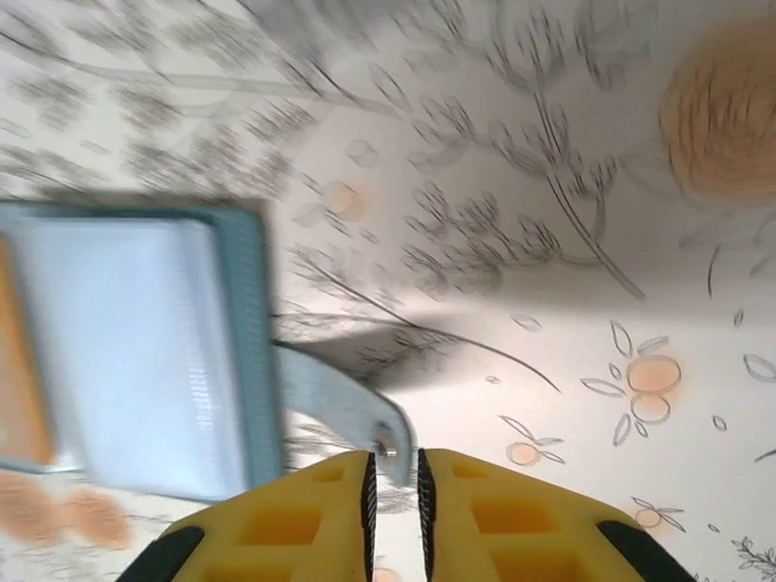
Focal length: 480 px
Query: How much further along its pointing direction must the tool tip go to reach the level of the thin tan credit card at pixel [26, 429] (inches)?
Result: I'd say 2.5 inches.
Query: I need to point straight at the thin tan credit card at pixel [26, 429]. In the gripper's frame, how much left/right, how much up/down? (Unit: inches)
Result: Shift 5.2 inches to the left and 1.8 inches down.
